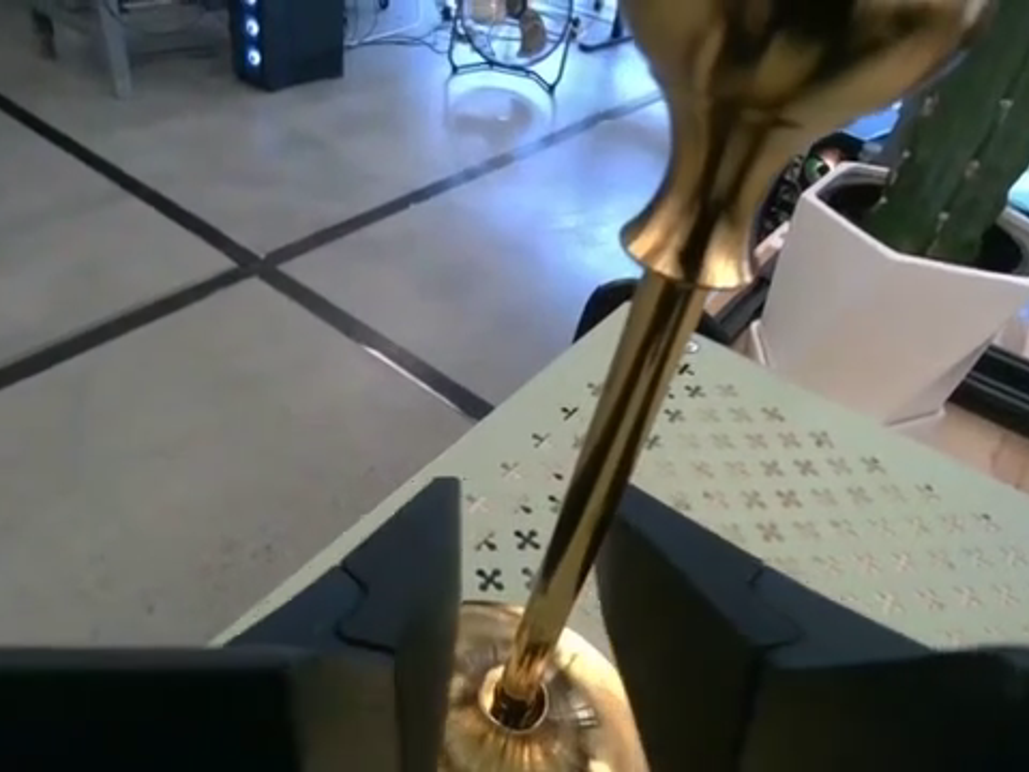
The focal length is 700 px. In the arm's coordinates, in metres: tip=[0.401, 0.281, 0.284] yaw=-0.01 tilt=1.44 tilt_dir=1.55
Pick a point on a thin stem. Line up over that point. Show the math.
Thin stem: pixel (603, 438)
Spot straight below the gripper: (510, 685)
Offset right in the image ≈ 0.003 m
Offset up in the image ≈ -0.023 m (as if seen from straight overhead; perspective puts the point's pixel above the landing spot)
Image right, in the arm's axes = (cos(yaw), sin(yaw)) = (cos(-0.01), sin(-0.01)) = (1.000, -0.010)
Image up, in the arm's axes = (-sin(yaw), cos(yaw)) = (0.010, 1.000)
Move = offset right × image right + offset up × image up = 0.003 × (1.000, -0.010) + (-0.023) × (0.010, 1.000) = (0.003, -0.023) m
Target = tip + move = (0.401, 0.281) + (0.003, -0.023) = (0.404, 0.258) m
Length of the move = √(0.003² + (-0.023)²) = 0.023 m
Lined up before moving (within 0.02 m)? 0.023 ≥ 0.02, so no
